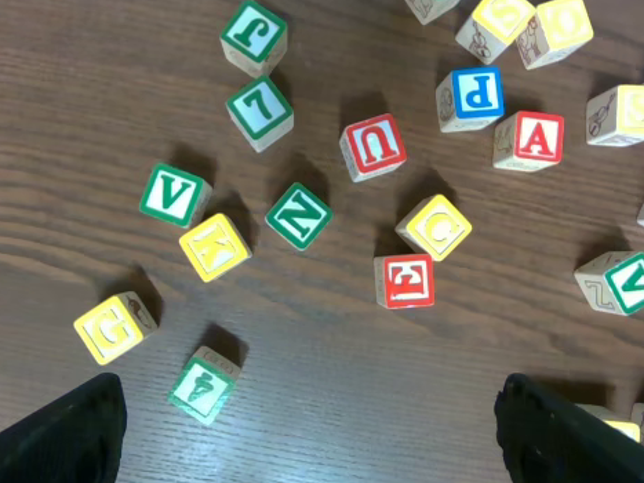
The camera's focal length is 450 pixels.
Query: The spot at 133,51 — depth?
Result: about 28.6 cm
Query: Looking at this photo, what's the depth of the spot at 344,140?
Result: about 27.3 cm
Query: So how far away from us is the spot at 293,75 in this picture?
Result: about 29.3 cm
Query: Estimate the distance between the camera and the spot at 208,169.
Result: about 28.7 cm
